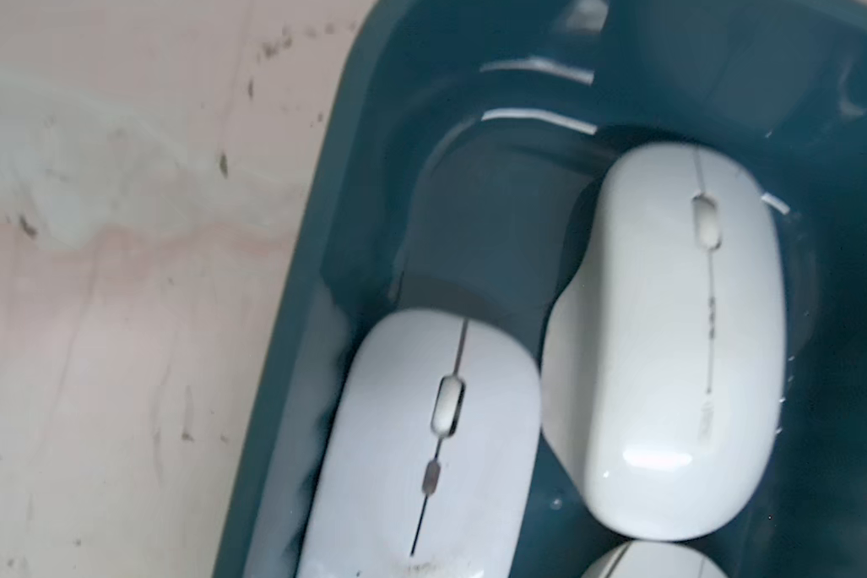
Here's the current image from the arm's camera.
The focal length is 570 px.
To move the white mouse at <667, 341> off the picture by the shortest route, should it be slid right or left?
Right.
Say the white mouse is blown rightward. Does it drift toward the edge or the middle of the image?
The edge.
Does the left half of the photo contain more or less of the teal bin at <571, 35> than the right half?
Less.
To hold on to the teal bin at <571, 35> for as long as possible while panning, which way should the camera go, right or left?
Right.
